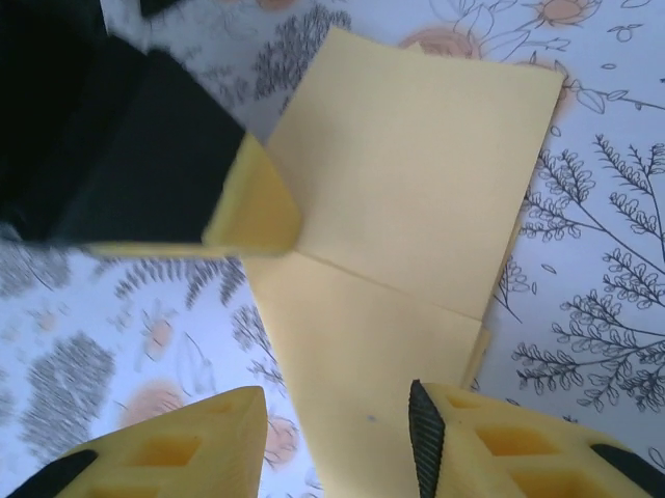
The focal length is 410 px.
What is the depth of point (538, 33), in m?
0.16
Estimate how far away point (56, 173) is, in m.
0.10
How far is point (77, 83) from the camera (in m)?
0.11
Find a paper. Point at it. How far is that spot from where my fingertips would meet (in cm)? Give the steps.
Where the fingertips would meet: at (340, 403), depth: about 9.3 cm
Paper: at (405, 163), depth: about 16.0 cm
Ahead = object depth - fingertip depth = 16.0 - 9.3 = 6.7 cm
Right of the fingertips: about 2.6 cm
Down from the fingertips: about -6.9 cm
Distance = sqrt(ahead^2 + right^2 + down^2) = sqrt(6.7^2 + 2.6^2 + (-6.9)^2) = 10.0 cm
